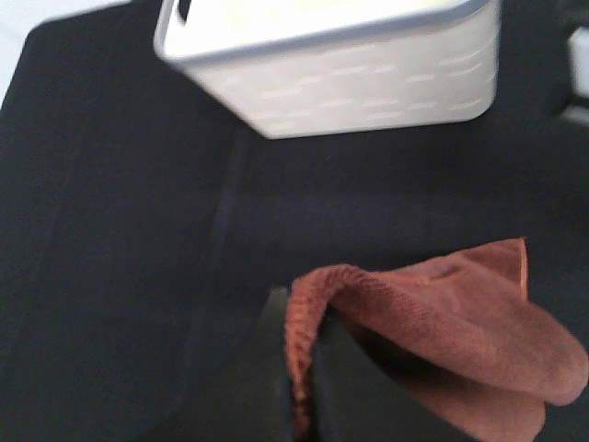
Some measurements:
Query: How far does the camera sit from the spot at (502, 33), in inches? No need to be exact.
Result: 22 inches
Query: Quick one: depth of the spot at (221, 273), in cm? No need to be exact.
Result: 61 centimetres
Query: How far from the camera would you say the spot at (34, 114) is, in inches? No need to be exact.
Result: 36 inches
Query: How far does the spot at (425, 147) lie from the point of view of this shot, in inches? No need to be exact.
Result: 22 inches
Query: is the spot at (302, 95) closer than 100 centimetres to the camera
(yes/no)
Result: yes
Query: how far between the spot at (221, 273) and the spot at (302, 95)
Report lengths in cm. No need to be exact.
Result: 26 centimetres
